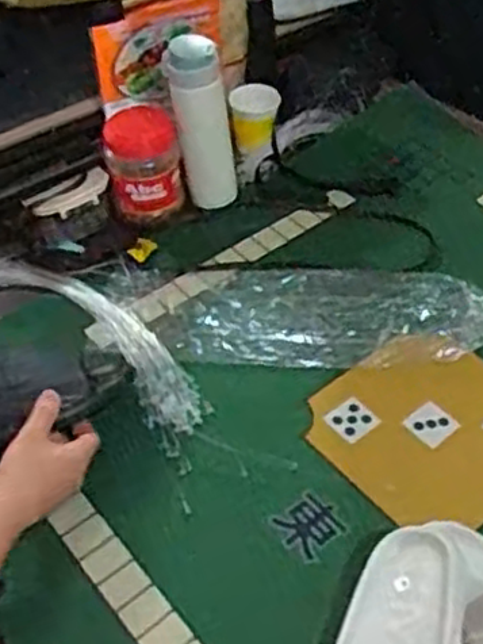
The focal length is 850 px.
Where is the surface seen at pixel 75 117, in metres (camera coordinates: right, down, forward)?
(-0.209, -0.258, 1.067)

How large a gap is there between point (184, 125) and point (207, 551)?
19.59 inches

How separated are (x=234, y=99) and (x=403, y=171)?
24.5 cm

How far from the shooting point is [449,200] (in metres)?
1.08

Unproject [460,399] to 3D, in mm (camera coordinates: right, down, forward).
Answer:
(222, 78, 867)

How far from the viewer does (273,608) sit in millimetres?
743

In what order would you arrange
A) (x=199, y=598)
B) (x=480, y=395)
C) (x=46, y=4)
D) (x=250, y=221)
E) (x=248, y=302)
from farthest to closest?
1. (x=46, y=4)
2. (x=250, y=221)
3. (x=248, y=302)
4. (x=480, y=395)
5. (x=199, y=598)

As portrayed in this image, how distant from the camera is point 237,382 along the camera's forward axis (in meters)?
0.91

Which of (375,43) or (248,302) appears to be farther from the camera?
(375,43)

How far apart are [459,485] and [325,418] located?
0.475ft

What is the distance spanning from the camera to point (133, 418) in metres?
0.85

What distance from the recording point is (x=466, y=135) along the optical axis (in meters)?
1.12

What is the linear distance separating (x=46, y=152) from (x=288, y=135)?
0.32m

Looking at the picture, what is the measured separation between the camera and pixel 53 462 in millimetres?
765

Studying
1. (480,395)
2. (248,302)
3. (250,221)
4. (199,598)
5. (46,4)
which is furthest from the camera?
(46,4)

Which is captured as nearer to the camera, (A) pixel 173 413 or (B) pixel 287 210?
(A) pixel 173 413

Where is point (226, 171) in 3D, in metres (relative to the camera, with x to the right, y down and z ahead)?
(-0.019, -0.189, 1.058)

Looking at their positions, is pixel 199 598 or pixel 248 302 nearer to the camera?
pixel 199 598

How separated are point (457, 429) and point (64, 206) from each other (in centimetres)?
51.8

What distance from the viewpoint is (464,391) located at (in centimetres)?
87.3

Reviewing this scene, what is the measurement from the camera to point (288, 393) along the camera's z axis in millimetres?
897

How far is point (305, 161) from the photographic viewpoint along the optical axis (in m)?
1.13

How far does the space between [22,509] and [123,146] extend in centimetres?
46.2
